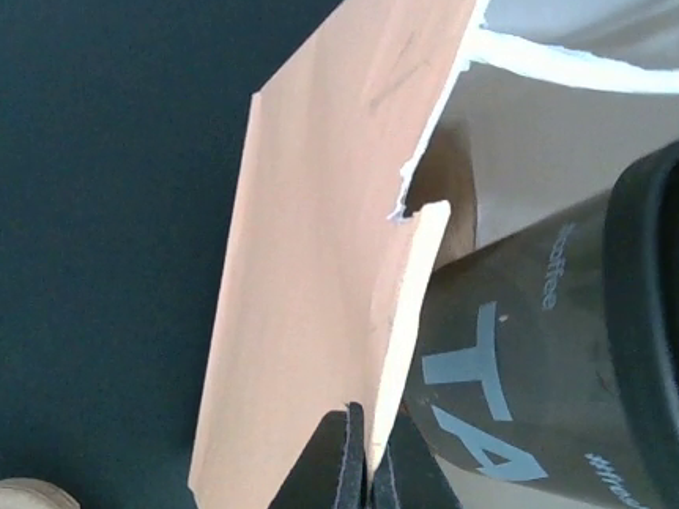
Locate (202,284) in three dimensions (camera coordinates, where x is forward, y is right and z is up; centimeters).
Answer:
(37.3, -8.1, -1.7)

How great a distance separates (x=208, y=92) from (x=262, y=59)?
0.136ft

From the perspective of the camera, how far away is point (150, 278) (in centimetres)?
37.1

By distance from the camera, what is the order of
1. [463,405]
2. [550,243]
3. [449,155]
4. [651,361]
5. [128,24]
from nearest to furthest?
[651,361] → [550,243] → [463,405] → [449,155] → [128,24]

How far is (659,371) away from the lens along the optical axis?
0.334 ft

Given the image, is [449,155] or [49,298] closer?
[449,155]

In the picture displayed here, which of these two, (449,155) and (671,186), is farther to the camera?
(449,155)

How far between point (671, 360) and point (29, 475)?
1.136 ft

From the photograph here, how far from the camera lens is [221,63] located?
1.308 ft

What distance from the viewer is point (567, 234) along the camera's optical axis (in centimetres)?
13.0

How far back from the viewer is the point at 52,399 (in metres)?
0.353

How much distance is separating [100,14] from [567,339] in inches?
15.01

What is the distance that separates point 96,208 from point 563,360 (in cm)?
32.0

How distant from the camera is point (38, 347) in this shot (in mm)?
357

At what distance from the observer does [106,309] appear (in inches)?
14.37

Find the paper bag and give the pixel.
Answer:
[315, 241]

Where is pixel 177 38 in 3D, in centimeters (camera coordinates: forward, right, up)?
(39.9, -10.5, 14.0)

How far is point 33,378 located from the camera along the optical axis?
1.162 ft
